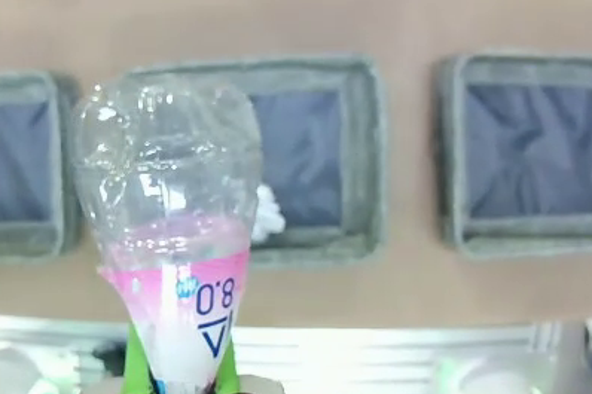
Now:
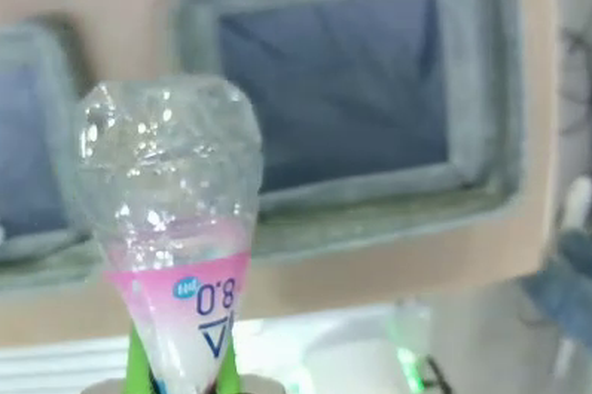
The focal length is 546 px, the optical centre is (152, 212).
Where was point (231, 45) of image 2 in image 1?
[472, 107]
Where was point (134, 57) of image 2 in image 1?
[407, 104]
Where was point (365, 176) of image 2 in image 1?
[544, 216]
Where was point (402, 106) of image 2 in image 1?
[571, 168]
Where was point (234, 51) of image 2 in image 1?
[473, 111]
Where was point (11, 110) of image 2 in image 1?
[313, 126]
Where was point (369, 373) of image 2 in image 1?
[518, 393]
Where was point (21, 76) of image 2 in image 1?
[326, 102]
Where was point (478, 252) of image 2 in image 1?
out of view
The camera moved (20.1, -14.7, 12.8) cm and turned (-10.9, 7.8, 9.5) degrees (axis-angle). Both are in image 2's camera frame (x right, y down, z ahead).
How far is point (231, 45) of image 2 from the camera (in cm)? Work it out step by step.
Match in image 1: (472, 107)
Lens distortion: too large to triangulate
Depth by eye ≈ 43.6 cm
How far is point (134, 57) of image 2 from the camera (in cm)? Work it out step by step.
Match in image 1: (407, 104)
Lens distortion: too large to triangulate
Depth by eye ≈ 45.2 cm
